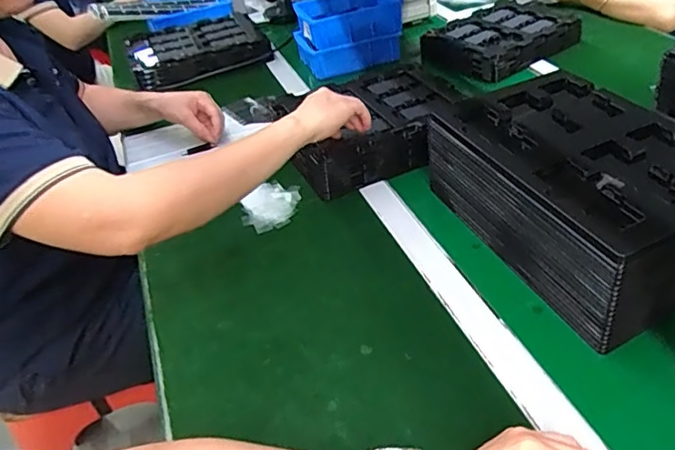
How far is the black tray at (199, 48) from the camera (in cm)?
122.2
